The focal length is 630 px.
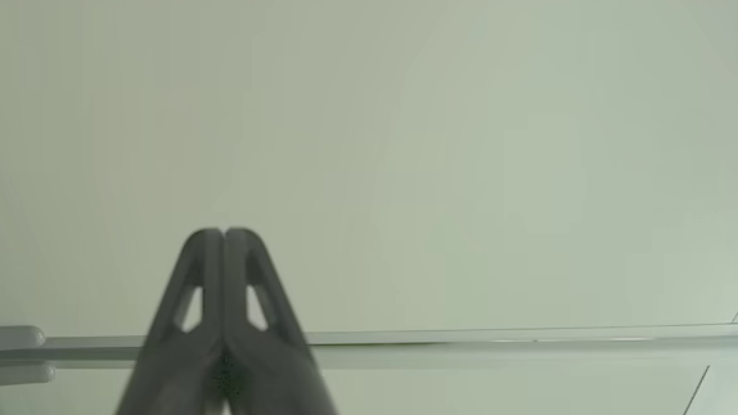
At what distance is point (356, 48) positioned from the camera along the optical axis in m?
0.678

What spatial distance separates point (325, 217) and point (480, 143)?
0.204 m

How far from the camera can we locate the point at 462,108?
0.742 m

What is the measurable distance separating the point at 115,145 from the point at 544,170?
20.22 inches

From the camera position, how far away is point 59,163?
694mm

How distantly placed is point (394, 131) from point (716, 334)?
60.7 cm

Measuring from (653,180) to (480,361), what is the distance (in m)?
0.345

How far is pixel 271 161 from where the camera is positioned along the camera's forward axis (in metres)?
0.742

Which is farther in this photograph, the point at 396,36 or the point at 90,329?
the point at 90,329

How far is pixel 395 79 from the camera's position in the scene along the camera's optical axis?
0.707m

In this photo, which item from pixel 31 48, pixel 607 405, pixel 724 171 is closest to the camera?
pixel 31 48

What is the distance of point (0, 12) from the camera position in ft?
1.908

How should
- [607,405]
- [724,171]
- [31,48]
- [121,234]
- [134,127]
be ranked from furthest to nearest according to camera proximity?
[607,405] > [724,171] > [121,234] > [134,127] > [31,48]

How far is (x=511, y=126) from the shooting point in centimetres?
76.6

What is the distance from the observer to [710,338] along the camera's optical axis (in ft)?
3.321

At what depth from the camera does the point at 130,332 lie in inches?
34.22

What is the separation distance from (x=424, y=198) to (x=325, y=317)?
0.768 feet

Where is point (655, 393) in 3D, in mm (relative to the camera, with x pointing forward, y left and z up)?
(1065, -435, -289)

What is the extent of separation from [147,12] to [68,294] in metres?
0.424

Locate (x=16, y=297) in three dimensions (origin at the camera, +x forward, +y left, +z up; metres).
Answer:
(0.799, 0.487, -0.127)

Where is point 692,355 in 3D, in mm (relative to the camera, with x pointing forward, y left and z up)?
(1021, -468, -217)

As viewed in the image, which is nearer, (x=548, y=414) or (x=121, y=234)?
(x=121, y=234)
